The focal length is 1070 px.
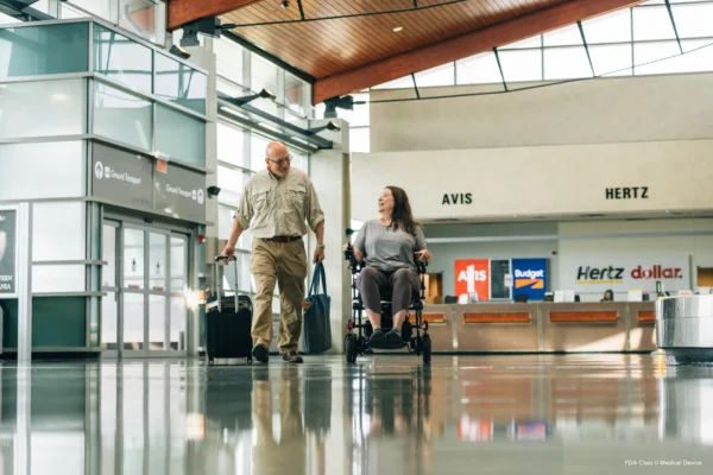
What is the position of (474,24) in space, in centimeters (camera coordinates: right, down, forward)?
(242, -437, 2194)

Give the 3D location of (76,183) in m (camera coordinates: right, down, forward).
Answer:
(-3.61, -0.70, 13.82)

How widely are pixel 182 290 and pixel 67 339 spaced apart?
3169mm

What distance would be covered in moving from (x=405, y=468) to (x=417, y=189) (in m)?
23.4

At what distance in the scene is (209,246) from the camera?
678 inches

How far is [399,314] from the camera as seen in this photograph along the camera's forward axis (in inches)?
283

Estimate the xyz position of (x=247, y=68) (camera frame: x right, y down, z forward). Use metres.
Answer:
(-2.13, -3.31, 20.92)

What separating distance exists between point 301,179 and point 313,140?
52.9 feet

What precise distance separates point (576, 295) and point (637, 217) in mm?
3377

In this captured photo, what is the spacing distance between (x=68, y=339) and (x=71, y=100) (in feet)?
10.1

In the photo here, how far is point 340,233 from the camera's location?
24406 millimetres

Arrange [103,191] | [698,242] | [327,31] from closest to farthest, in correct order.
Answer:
[103,191], [327,31], [698,242]

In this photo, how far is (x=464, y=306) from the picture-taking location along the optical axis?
21.0 m

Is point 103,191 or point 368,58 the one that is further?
point 368,58

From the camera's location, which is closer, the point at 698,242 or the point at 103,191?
the point at 103,191

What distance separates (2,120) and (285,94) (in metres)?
9.39

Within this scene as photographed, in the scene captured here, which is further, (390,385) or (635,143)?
(635,143)

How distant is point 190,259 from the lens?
55.0 feet

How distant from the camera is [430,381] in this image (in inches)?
145

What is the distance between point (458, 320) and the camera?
21.1 m

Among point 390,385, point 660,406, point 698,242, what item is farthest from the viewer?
point 698,242

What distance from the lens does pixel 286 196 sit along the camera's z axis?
754 centimetres

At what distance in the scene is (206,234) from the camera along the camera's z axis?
56.2 feet
